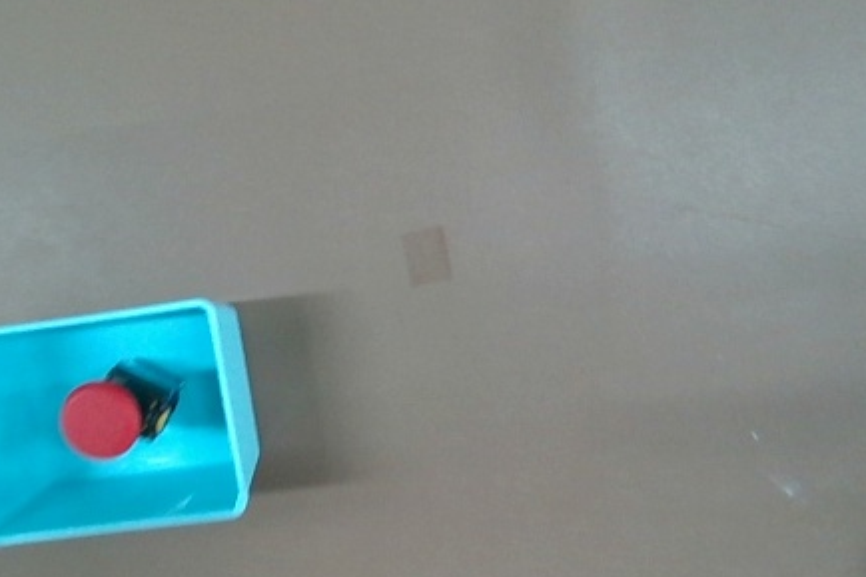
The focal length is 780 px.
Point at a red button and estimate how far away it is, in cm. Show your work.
Position in the image: (102, 418)
Edge pixels: (60, 420), (142, 420)
Apparent size = 142 − 60 = 82 px
True size ≈ 3.9 cm
Distance = focal length × true size ÷ apparent size = 780 × 3.9 ÷ 82 = 37.1 cm
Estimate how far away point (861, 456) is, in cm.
43.0
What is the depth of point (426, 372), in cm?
43.6
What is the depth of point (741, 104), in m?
0.408
